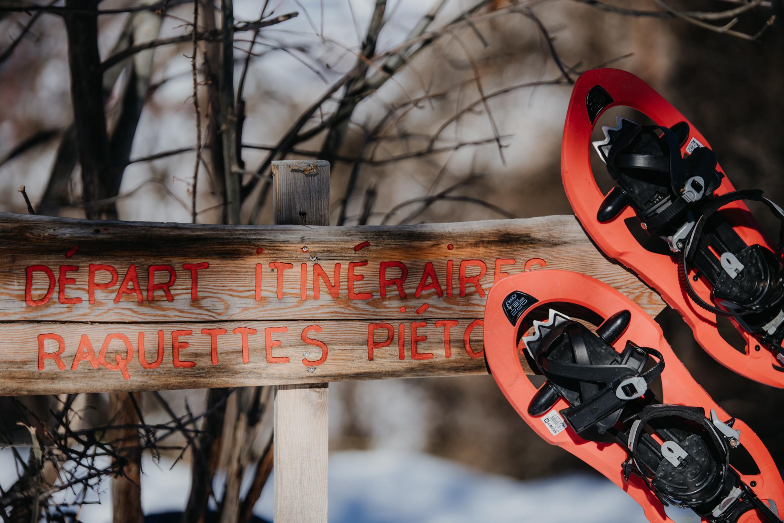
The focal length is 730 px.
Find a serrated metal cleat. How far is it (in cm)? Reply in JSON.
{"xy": [543, 329], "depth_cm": 87.1}
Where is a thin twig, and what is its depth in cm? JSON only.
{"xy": [190, 38], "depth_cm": 106.3}
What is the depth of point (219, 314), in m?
0.832
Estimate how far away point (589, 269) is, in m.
0.916
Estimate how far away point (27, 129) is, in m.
1.412
